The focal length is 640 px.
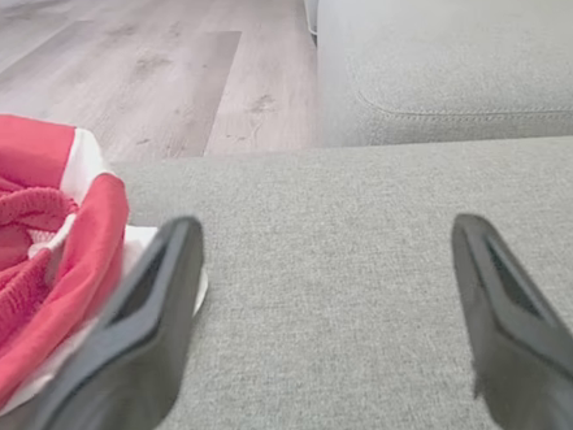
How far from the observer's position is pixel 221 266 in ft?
1.009

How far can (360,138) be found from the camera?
0.655 m

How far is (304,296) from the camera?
0.281 m

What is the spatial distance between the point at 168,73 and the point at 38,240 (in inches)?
67.62

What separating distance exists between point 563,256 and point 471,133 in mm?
341

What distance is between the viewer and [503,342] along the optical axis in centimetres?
8.0

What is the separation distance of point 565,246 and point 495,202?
54mm

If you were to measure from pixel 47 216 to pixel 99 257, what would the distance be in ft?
0.174

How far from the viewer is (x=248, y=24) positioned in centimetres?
245.9

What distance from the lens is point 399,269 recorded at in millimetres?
293

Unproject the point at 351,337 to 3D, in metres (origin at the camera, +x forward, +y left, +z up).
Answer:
(0.256, -0.026, -0.049)

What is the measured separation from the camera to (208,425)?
8.87 inches

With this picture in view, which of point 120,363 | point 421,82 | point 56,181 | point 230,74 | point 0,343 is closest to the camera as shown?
point 120,363

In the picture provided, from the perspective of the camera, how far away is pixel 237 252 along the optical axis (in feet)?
1.040

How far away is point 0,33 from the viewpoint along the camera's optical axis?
2497 millimetres

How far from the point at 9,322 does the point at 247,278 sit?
0.335 ft

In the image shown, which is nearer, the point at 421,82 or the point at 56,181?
the point at 56,181

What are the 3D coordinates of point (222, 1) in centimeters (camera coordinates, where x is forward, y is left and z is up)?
(286.8, 28.7, 97.2)

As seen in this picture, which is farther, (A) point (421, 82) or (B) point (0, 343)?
(A) point (421, 82)

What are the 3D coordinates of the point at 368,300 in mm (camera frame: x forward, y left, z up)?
(276, -36, -37)

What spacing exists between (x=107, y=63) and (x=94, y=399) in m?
2.128

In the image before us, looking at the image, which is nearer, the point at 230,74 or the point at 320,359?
the point at 320,359

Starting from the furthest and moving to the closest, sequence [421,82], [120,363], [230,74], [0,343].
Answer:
[230,74] > [421,82] > [0,343] > [120,363]
